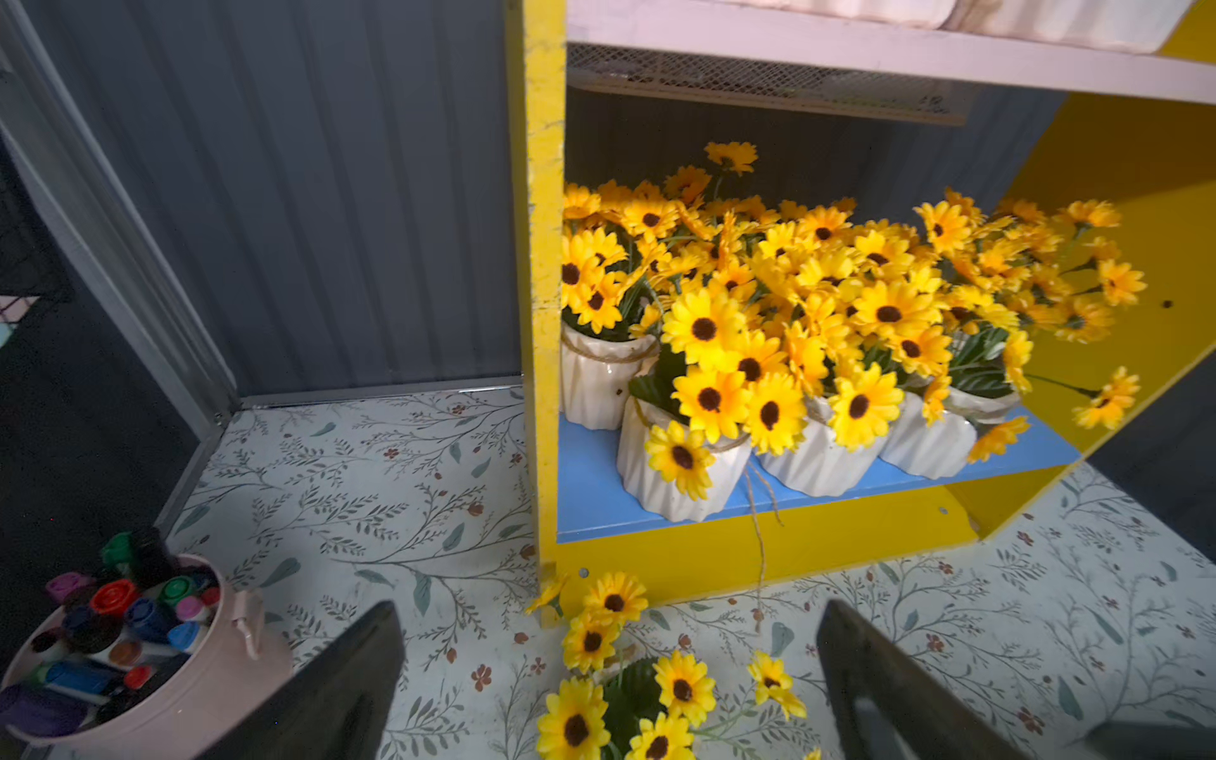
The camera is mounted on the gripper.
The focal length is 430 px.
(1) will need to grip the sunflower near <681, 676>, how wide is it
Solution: 33 millimeters.
